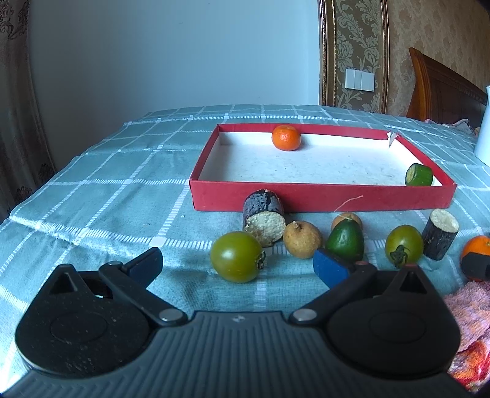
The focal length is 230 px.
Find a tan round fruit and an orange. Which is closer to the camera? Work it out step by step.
Tan round fruit: at (302, 238), depth ≈ 15.5 cm
Orange: at (286, 138), depth ≈ 31.7 cm
Comparison: 15.5 < 31.7
Answer: tan round fruit
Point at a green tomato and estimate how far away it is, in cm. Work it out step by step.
Location: (237, 256)
Opposite edges: (214, 269), (261, 245)
Span in pixels = √((261 - 214)² + (269 - 245)²) = 53 px
Actual span ≈ 3.4 cm
Depth = focal length · actual span / span in pixels = 230 · 3.4 / 53 = 14.8 cm
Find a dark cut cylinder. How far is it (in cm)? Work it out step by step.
Location: (264, 221)
Opposite edges: (243, 218), (284, 218)
Span in pixels = 284 - 243 = 41 px
Actual span ≈ 3.1 cm
Depth = focal length · actual span / span in pixels = 230 · 3.1 / 41 = 17.4 cm
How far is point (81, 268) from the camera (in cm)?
15.4
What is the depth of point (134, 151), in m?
0.374
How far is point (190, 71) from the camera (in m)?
0.776
